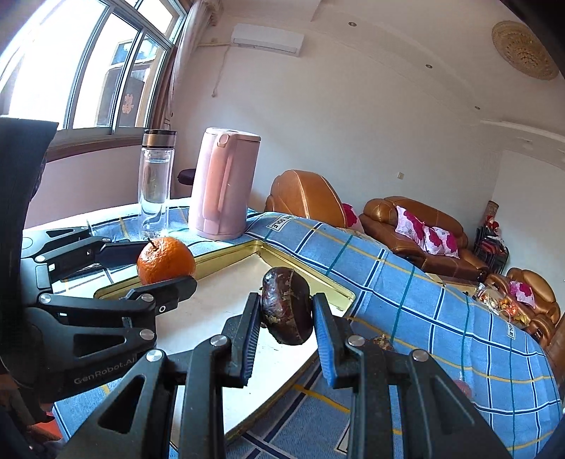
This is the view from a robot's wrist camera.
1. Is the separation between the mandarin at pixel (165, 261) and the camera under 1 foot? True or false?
true
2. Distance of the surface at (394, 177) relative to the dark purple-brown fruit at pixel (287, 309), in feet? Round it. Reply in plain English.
Around 10 feet, point to point.
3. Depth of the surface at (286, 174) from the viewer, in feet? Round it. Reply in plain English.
I'd estimate 6 feet.
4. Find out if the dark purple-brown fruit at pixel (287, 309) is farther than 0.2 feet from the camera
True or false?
true
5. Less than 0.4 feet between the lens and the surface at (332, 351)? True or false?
true
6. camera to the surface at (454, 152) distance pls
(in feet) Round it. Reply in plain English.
Its depth is about 8 feet.
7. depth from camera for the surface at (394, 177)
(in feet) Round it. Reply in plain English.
The depth is 8 feet.
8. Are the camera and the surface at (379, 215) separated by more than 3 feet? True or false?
true
